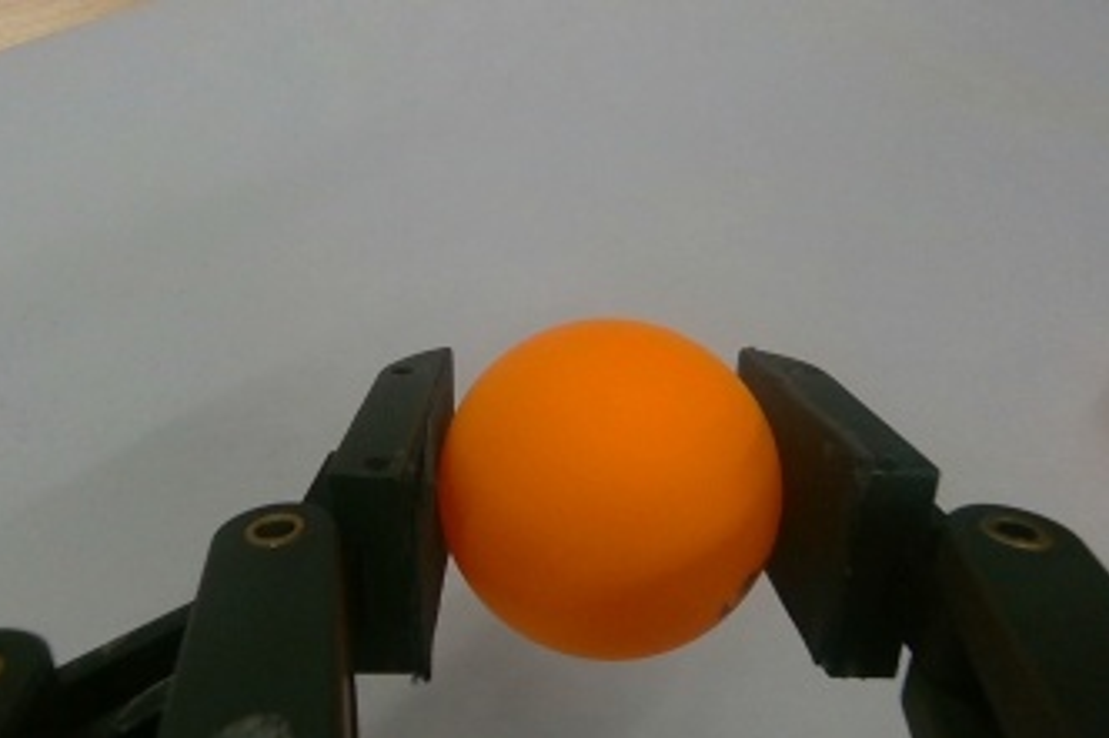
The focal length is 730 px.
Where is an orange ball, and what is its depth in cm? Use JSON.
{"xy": [612, 472], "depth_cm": 7.6}
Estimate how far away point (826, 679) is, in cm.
14.8
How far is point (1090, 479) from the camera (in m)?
0.186
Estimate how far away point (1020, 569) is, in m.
0.066
